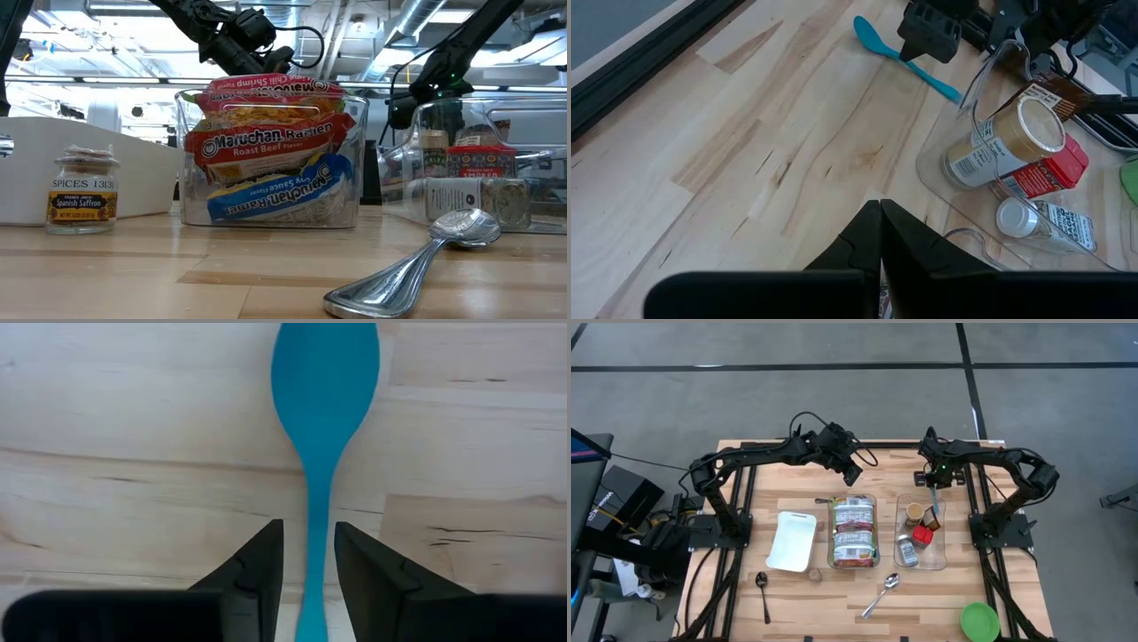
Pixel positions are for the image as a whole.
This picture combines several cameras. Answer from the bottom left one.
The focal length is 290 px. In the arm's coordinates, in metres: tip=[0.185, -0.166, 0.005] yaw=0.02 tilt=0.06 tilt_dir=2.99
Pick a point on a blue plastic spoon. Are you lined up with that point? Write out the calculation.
Blue plastic spoon: pixel (323, 376)
Going straight down, the gripper lands at: (311, 511)
Gap right in the image ≈ 0.002 m
Gap up in the image ≈ 0.056 m
Image right, in the arm's axes = (cos(yaw), sin(yaw)) = (cos(0.02), sin(0.02)) = (1.000, 0.020)
Image up, in the arm's axes = (-sin(yaw), cos(yaw)) = (-0.020, 1.000)
Move = gap right × image right + gap up × image up = 0.002 × (1.000, 0.020) + 0.056 × (-0.020, 1.000) = (0.001, 0.056) m
Goal = tip + move = (0.185, -0.166) + (0.001, 0.056) = (0.186, -0.110) m
Distance to move = √(0.001² + 0.056²) = 0.056 m
Lined up (within 0.02 m)? 0.056 ≥ 0.02, so no
